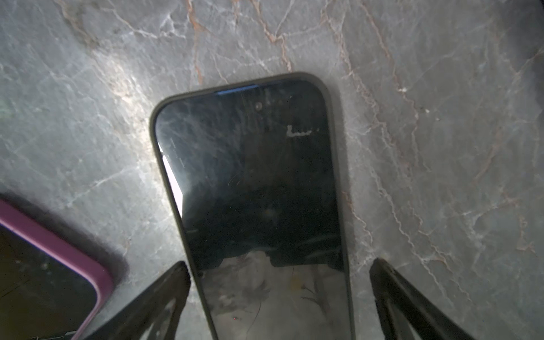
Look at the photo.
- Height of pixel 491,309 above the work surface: 0.0 inches
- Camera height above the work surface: 3.6 inches
